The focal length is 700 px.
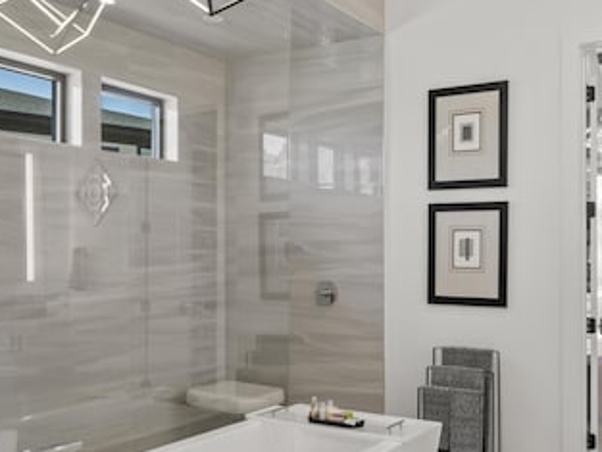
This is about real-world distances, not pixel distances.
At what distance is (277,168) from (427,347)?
4.54 feet

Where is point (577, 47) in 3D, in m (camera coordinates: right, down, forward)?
(1.45, -0.94, 3.52)

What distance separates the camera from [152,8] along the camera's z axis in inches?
116

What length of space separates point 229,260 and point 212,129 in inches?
24.1

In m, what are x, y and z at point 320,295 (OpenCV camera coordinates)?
(0.12, 0.41, 4.14)

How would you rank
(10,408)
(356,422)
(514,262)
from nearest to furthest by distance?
(10,408) → (356,422) → (514,262)

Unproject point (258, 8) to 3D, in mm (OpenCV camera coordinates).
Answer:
(-199, -1076, 3513)

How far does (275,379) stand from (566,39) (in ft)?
7.63

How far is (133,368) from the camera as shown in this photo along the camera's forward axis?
2932 mm

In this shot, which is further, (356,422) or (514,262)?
(514,262)

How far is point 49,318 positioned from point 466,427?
7.12ft

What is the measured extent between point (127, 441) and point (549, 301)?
218 centimetres

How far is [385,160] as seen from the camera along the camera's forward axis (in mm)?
4200

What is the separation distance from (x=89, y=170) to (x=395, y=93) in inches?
81.9

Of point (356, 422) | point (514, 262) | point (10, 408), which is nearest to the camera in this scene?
point (10, 408)

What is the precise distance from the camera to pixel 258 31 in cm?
352

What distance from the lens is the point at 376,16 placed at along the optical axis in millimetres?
4160

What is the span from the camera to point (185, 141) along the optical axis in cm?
314

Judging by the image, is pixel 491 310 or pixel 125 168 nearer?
pixel 125 168

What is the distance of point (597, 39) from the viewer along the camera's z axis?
136 inches

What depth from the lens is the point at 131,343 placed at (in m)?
2.93

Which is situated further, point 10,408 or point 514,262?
point 514,262

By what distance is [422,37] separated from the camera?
13.4ft
